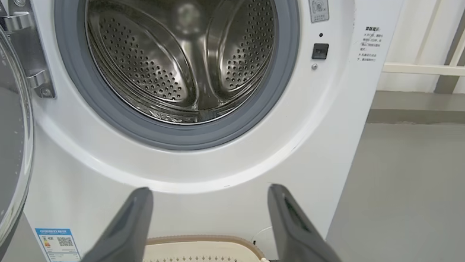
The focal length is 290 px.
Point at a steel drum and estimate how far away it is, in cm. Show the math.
Position in the image: (177, 37)
Endpoints: (87, 29), (274, 29)
Size in pixels = 274 - 87 = 187 px
True size ≈ 25.2 cm
Distance = focal length × true size / size in pixels = 290 × 25.2 / 187 = 39.1 cm
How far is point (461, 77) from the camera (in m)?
1.404
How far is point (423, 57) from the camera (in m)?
1.310
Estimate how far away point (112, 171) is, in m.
0.477
